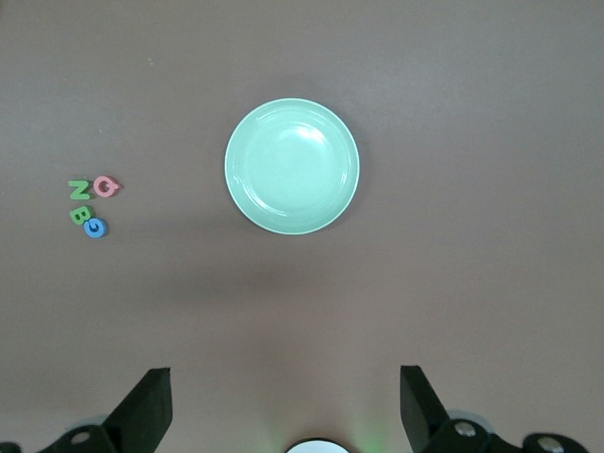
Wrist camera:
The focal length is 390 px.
Which sits closer to the camera, the spot at column 8, row 313 or the spot at column 165, row 98, in this frame?
The spot at column 165, row 98
Checking: how far is the spot at column 268, row 403 from my camera right now? I need it in cm.
67.9cm
how far away is the spot at column 305, row 167 from the spot at column 268, row 403
I need it in cm.
41.6cm
Straight-line distance, the spot at column 165, row 98 to the spot at column 8, row 313? I need it in cm.
46.2cm
